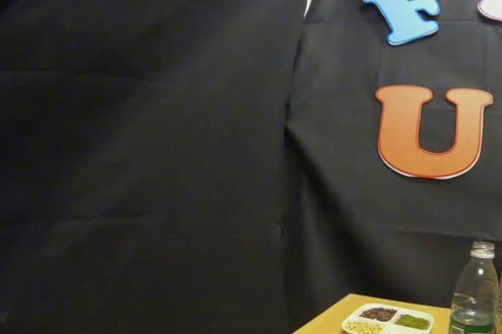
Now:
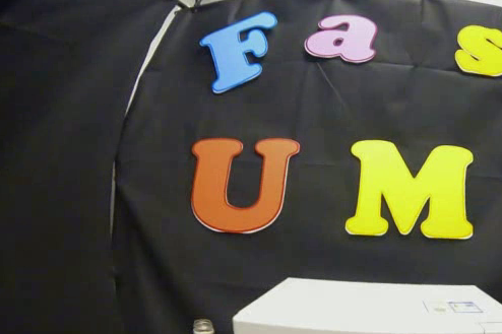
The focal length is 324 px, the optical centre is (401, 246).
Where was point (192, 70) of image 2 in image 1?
[359, 23]
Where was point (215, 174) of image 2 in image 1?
[404, 119]
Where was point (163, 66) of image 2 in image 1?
[324, 18]
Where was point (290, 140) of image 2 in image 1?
[482, 91]
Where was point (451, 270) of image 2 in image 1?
out of view
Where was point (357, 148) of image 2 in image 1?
out of view
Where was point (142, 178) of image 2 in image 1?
[318, 120]
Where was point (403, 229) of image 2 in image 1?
out of view
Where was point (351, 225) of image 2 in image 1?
out of view
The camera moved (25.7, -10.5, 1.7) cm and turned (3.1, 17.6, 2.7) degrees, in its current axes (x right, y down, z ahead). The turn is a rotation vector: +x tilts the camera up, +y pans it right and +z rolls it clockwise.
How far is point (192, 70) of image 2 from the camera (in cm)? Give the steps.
Same point in image 1: (359, 23)
Lens distortion: too large to triangulate
Depth by eye ≈ 71.2 cm
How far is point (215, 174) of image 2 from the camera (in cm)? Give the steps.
Same point in image 1: (404, 119)
Lens distortion: too large to triangulate
Depth by eye ≈ 75.5 cm
